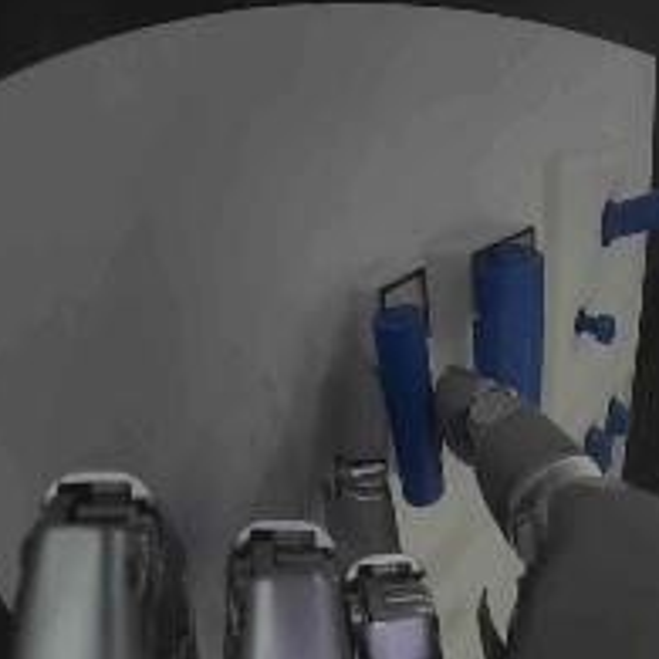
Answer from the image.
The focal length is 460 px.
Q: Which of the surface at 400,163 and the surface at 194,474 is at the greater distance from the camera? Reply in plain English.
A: My answer is the surface at 400,163.
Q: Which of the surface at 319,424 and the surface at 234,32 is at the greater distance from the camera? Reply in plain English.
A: My answer is the surface at 319,424.
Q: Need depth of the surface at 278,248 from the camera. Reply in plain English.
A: Its depth is about 13.4 cm.
